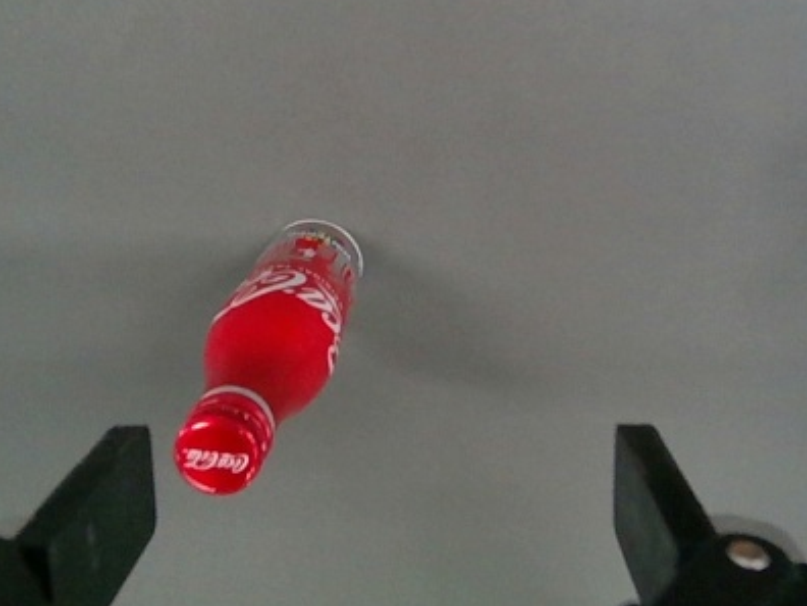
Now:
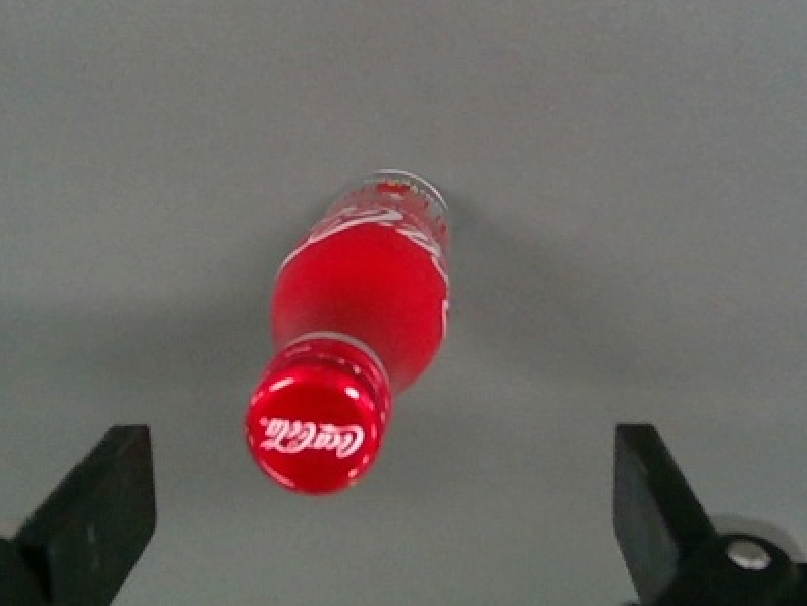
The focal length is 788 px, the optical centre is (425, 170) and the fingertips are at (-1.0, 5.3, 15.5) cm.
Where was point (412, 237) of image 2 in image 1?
[309, 300]
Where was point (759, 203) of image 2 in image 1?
[610, 243]
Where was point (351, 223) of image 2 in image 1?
[263, 290]
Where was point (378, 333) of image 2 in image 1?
[270, 383]
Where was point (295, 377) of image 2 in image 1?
[206, 422]
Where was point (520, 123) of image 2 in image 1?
[417, 183]
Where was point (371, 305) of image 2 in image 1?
[269, 361]
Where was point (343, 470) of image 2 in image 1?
[238, 479]
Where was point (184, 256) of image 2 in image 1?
[149, 284]
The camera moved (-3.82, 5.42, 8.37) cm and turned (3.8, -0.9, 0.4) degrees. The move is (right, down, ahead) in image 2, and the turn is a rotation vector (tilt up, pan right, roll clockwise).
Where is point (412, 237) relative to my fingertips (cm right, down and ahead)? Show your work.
In image 1: (309, 300)
Lens distortion: small
Corrected for the turn = (309, 300) rotated by (-3.8, 0.9, -0.4) degrees = (321, 355)
Parallax in y = 355 − 237 = 118 px
Pixels from centre = 355 − 170 = 185 px
Depth = (focal length × move down − pixels from centre × move ahead) ÷ parallax = (788 × 5.42 − 185 × 8.37) ÷ 118 = (4270.96 − 1548.45) ÷ 118 = 2722.51 ÷ 118 = 23.1 cm
Right of the camera = (x − centre x) × depth ÷ focal length = (412 − 425) × 23.1 ÷ 788 = -0.4 cm
Down from the camera = (y − centre y) × depth ÷ focal length = (237 − 170) × 23.1 ÷ 788 = 2.0 cm
Offset = (right, down, depth) − fingertips = (-0.4, 2.0, 23.1) − (-1.0, 5.3, 15.5) = (0.6, -3.3, 7.6) cm
Between the fingers? no
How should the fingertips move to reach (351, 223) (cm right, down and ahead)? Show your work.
In image 1: (263, 290)
Lens distortion: small
Corrected for the turn = (263, 290) rotated by (-3.8, 0.9, -0.4) degrees = (275, 345)
Parallax in y = 345 − 223 = 122 px
Pixels from centre = 345 − 170 = 175 px
Depth = (focal length × move down − pixels from centre × move ahead) ÷ parallax = (788 × 5.42 − 175 × 8.37) ÷ 122 = (4270.96 − 1464.75) ÷ 122 = 2806.21 ÷ 122 = 23.0 cm
Right of the camera = (x − centre x) × depth ÷ focal length = (351 − 425) × 23.0 ÷ 788 = -2.2 cm
Down from the camera = (y − centre y) × depth ÷ focal length = (223 − 170) × 23.0 ÷ 788 = 1.5 cm
Offset = (right, down, depth) − fingertips = (-2.2, 1.5, 23.0) − (-1.0, 5.3, 15.5) = (-1.2, -3.8, 7.5) cm
Between the fingers? no
